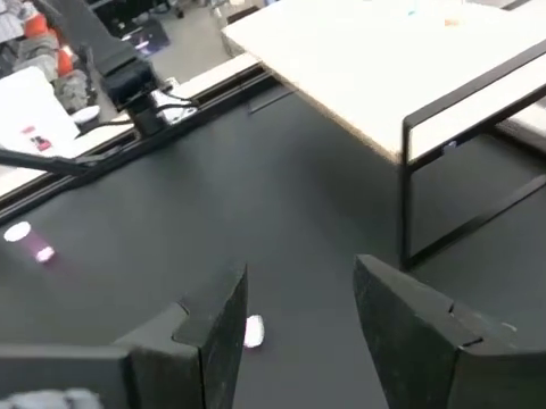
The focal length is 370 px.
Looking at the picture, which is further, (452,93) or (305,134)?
(305,134)

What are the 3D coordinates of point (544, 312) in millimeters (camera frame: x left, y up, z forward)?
(-223, -89, 305)

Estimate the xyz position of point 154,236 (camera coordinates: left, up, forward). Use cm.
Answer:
(16.0, -4.4, 49.2)

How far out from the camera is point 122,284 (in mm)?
449

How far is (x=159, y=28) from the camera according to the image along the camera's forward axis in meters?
3.354

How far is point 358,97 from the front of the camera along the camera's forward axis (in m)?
0.324

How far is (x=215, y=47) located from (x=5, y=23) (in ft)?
4.765

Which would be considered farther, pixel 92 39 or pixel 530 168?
pixel 92 39

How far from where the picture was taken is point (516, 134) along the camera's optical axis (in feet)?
1.377

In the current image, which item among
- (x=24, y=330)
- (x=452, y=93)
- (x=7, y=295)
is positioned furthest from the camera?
(x=7, y=295)

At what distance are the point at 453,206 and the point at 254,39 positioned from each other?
1.043 feet

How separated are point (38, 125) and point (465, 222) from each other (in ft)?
7.546

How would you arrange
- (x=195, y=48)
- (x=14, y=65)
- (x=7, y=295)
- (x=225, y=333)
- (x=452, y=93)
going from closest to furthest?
(x=225, y=333), (x=452, y=93), (x=7, y=295), (x=14, y=65), (x=195, y=48)

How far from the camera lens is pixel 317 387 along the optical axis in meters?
0.311

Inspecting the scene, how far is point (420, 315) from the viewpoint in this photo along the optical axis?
69 mm

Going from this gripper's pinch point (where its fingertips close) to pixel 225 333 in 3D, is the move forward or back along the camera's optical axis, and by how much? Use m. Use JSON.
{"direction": "back", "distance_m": 0.036}

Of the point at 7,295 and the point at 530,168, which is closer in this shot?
the point at 530,168

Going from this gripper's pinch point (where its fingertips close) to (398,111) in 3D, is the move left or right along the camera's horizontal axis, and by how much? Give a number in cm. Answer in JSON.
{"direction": "right", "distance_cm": 9.2}

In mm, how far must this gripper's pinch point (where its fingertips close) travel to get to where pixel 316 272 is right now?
287

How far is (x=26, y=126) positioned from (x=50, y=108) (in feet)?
0.535

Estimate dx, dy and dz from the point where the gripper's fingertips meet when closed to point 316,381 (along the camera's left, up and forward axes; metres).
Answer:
(-0.029, -0.133, 0.206)

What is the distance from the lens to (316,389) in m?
0.311

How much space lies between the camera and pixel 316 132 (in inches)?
21.70

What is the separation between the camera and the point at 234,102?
664mm

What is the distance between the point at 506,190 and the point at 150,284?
0.412 metres

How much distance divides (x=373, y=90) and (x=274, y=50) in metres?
0.164

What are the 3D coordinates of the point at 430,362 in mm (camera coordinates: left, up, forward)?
(-28, -29, 66)
